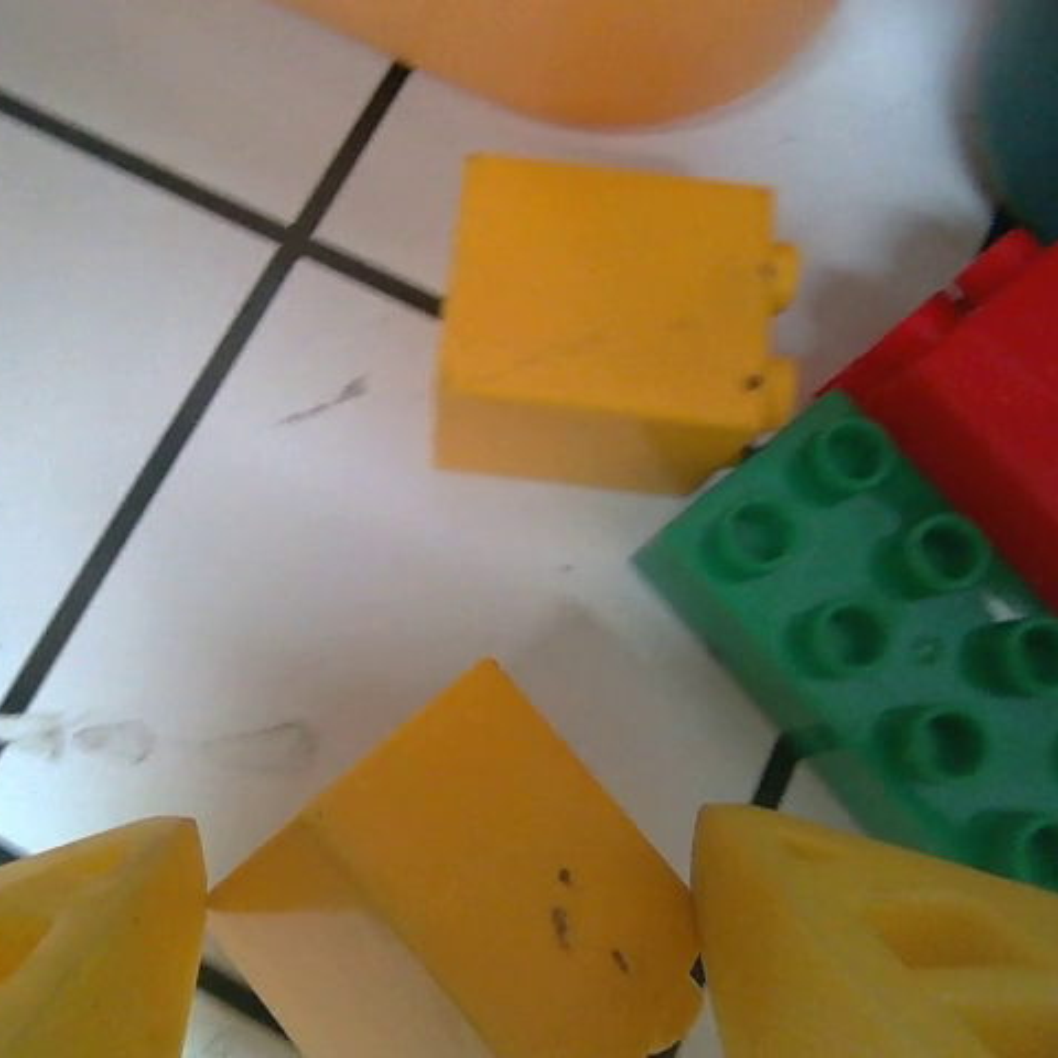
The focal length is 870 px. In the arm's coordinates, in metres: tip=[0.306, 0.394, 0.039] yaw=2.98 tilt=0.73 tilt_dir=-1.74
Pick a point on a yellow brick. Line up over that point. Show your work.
Yellow brick: at (457, 851)
Spot straight below the gripper: (443, 859)
Gap right in the image ≈ 0.001 m
Gap up in the image ≈ 0.001 m
Image right, in the arm's axes = (cos(yaw), sin(yaw)) = (cos(2.98), sin(2.98)) = (-0.987, 0.161)
Image up, in the arm's axes = (-sin(yaw), cos(yaw)) = (-0.161, -0.987)
Move = gap right * image right + gap up * image up = 0.001 * (-0.987, 0.161) + 0.001 * (-0.161, -0.987) = (-0.001, -0.001) m
New position = tip + move = (0.306, 0.394) + (-0.001, -0.001) = (0.305, 0.393) m
Distance to move = sqrt((-0.001)^2 + (-0.001)^2) = 0.001 m
Lined up before the move (within 0.02 m)? 0.001 < 0.02, so yes
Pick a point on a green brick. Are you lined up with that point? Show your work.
Green brick: at (891, 660)
Spot straight below the gripper: (443, 859)
Gap right in the image ≈ 0.054 m
Gap up in the image ≈ 0.021 m
Image right, in the arm's axes = (cos(yaw), sin(yaw)) = (cos(2.98), sin(2.98)) = (-0.987, 0.161)
Image up, in the arm's axes = (-sin(yaw), cos(yaw)) = (-0.161, -0.987)
Move = gap right * image right + gap up * image up = 0.054 * (-0.987, 0.161) + 0.021 * (-0.161, -0.987) = (-0.057, -0.012) m
New position = tip + move = (0.306, 0.394) + (-0.057, -0.012) = (0.249, 0.382) m
Distance to move = sqrt((-0.057)^2 + (-0.012)^2) = 0.058 m
Lined up (within 0.02 m)? 0.058 >= 0.02, so no
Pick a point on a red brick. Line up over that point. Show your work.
Red brick: at (1021, 419)
Spot straight below the gripper: (443, 859)
Gap right in the image ≈ 0.067 m
Gap up in the image ≈ 0.046 m
Image right, in the arm's axes = (cos(yaw), sin(yaw)) = (cos(2.98), sin(2.98)) = (-0.987, 0.161)
Image up, in the arm's axes = (-sin(yaw), cos(yaw)) = (-0.161, -0.987)
Move = gap right * image right + gap up * image up = 0.067 * (-0.987, 0.161) + 0.046 * (-0.161, -0.987) = (-0.074, -0.035) m
New position = tip + move = (0.306, 0.394) + (-0.074, -0.035) = (0.232, 0.359) m
Distance to move = sqrt((-0.074)^2 + (-0.035)^2) = 0.082 m
Lined up before the move (within 0.02 m)? 0.082 >= 0.02, so no
